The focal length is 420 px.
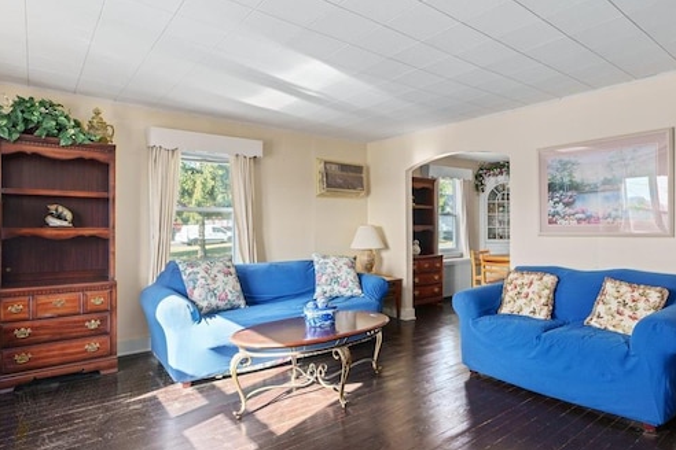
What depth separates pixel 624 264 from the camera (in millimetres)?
3395

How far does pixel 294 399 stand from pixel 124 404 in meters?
1.22

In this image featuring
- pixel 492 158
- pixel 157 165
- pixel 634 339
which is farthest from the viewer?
pixel 492 158

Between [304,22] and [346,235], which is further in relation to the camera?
[346,235]

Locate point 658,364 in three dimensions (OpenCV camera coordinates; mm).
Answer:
(1895, 822, 2283)

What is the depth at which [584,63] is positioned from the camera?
3.08 m

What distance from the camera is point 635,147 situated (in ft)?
10.9

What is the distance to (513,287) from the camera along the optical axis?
358 cm

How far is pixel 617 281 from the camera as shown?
3066 millimetres

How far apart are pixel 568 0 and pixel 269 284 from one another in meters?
3.60

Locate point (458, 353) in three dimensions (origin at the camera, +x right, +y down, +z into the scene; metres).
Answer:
(1.22, 1.29, 4.06)

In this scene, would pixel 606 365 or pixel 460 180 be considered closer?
pixel 606 365

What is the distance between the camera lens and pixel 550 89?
367 cm

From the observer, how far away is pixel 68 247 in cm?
415

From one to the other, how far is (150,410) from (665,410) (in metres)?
3.34

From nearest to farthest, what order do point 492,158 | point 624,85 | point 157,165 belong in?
point 624,85, point 157,165, point 492,158

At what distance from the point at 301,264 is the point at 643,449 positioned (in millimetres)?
3563

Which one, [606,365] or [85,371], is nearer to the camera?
[606,365]

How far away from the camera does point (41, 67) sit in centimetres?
351

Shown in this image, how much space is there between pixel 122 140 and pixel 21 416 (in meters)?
2.60

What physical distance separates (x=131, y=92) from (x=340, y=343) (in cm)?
300

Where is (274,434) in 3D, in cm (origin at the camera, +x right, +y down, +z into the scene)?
(-39, 129, 255)

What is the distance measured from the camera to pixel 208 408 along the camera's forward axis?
2.98m
